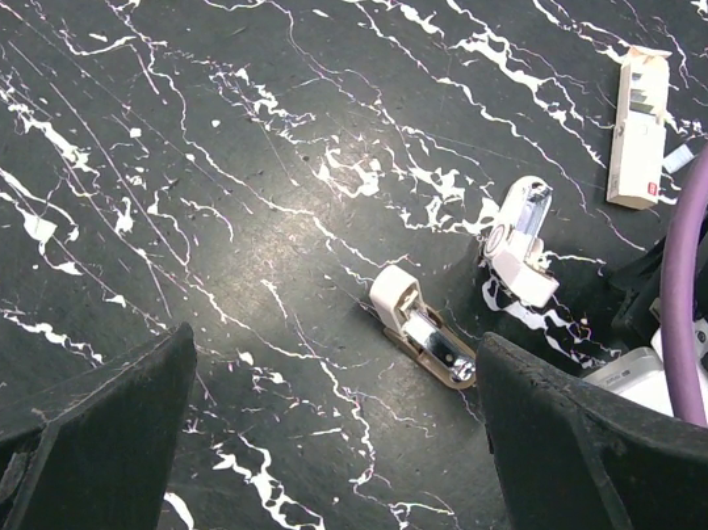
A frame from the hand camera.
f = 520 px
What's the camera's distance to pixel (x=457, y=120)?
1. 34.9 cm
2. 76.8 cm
1. 34.9 cm

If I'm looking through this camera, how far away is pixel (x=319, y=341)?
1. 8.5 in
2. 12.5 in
2. 12.5 in

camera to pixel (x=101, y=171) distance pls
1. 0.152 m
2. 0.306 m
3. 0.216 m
2. 0.306 m

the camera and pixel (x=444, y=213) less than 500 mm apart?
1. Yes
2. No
1. Yes

